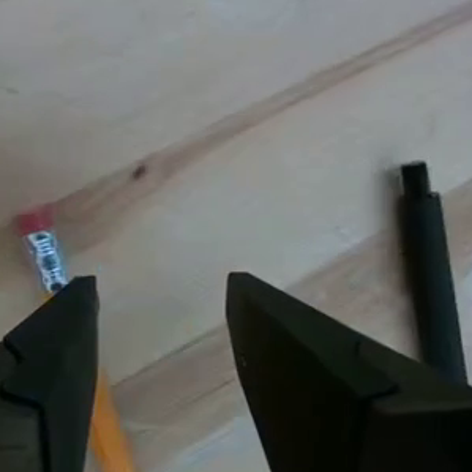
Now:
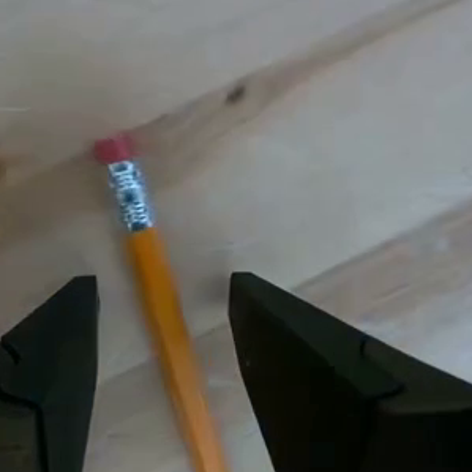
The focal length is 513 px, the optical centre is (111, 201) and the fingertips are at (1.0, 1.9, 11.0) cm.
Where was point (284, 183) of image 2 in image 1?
[182, 245]
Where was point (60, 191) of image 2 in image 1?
out of view
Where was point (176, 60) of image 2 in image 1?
[87, 147]
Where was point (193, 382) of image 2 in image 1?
[112, 424]
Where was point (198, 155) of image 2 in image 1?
[106, 225]
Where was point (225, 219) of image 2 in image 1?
[132, 277]
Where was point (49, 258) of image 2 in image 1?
out of view
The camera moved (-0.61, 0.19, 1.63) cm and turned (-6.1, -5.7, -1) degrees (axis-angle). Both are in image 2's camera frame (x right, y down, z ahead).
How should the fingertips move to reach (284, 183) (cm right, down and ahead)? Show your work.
Match in image 1: (182, 245)
Lens distortion: small
Corrected for the turn = (182, 245) rotated by (6.1, 5.7, 1) degrees = (234, 192)
Parallax in x = 234 - 284 = -50 px
Pixels from centre = 234 - 111 = 123 px
Depth = (focal length * move right - pixels from centre * move ahead) / parallax = (513 * (-0.61) - 123 * 1.63) / (-50) = (-312.93 - 200.49) / (-50) = -513.42 / (-50) = 10.3 cm
Right of the camera = (x - centre x) * depth / focal length = (284 - 111) * 10.3 / 513 = 3.5 cm
Down from the camera = (y - centre y) * depth / focal length = (183 - 201) * 10.3 / 513 = -0.4 cm
From the fingertips = (right, down, depth) - fingertips = (3.5, -0.4, 10.3) - (1.0, 1.9, 11.0) = (2.5, -2.3, -0.7) cm
Between the fingers? no
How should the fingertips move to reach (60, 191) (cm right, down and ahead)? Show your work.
Match in image 1: out of view, so can't triangulate
Depth ≈ 10.2 cm
Right of the camera = (x - centre x) * depth / focal length = (60 - 111) * 10.2 / 513 = -1.0 cm
Down from the camera = (y - centre y) * depth / focal length = (191 - 201) * 10.2 / 513 = -0.2 cm
From the fingertips = (right, down, depth) - fingertips = (-1.0, -0.2, 10.2) - (1.0, 1.9, 11.0) = (-2.0, -2.1, -0.8) cm
Between the fingers? no
